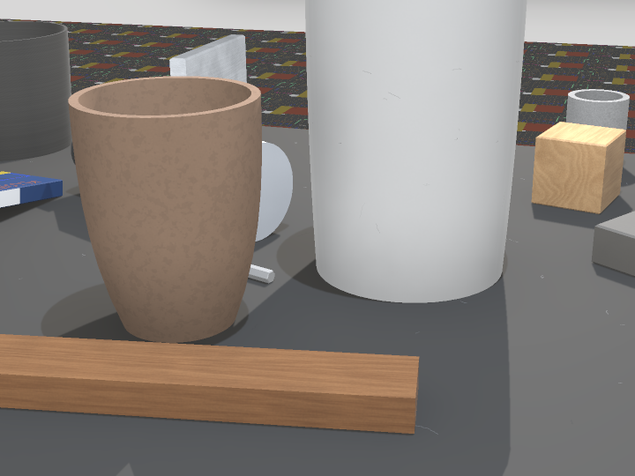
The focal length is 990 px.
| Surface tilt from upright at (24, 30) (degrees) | 1 degree |
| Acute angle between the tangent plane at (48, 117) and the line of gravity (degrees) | 3 degrees |
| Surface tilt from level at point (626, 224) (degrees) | 0 degrees |
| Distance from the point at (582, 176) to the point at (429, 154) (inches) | 6.1 in |
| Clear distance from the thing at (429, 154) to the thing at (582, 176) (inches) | 2.7 in |
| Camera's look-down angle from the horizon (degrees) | 21 degrees |
